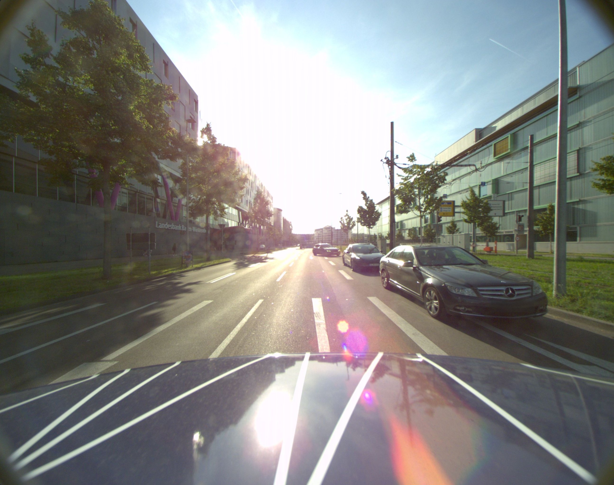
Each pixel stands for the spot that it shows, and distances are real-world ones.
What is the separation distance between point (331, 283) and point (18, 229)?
2164cm

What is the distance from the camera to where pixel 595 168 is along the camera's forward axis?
1118 cm

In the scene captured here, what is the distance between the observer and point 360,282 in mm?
8833

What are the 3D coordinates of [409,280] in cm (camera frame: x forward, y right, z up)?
(509, 239, -84)

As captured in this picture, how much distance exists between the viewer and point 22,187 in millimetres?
16336

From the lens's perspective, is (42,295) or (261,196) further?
(261,196)

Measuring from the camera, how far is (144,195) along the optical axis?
27.8 meters

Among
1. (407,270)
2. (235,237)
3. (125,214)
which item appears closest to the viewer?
(407,270)

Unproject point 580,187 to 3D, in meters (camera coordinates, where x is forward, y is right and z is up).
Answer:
(29.99, 37.93, 8.03)

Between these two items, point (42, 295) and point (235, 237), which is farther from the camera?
point (235, 237)

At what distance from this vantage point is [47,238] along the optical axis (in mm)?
16311

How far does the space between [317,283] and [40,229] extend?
21.5 m

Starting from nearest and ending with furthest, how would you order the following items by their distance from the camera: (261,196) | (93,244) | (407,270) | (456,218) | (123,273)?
1. (407,270)
2. (123,273)
3. (93,244)
4. (261,196)
5. (456,218)

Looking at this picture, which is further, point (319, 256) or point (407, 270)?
point (319, 256)

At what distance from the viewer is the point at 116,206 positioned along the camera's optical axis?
78.4 ft

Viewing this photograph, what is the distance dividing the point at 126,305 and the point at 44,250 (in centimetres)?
1743

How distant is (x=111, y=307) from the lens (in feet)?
20.4

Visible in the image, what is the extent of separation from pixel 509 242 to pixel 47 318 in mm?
56807

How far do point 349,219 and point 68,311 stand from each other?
3078cm

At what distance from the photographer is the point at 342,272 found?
1195cm

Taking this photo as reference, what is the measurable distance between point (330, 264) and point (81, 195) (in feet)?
79.7

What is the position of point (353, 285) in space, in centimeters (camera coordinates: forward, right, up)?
(819, 173, -156)

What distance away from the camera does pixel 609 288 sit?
6.80 metres
